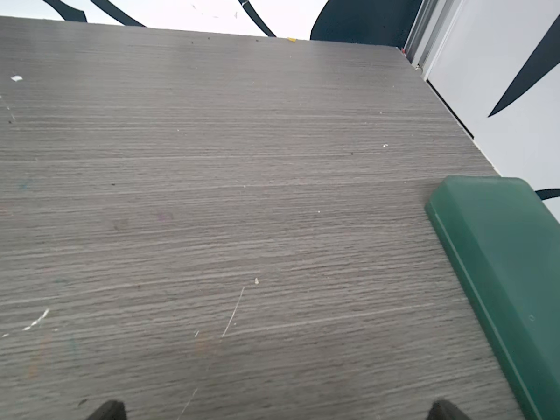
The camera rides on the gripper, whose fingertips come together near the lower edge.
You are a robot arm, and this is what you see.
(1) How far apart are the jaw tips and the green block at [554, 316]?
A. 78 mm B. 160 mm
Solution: B.
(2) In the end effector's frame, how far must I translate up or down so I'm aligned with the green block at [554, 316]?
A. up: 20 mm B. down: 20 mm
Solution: B.
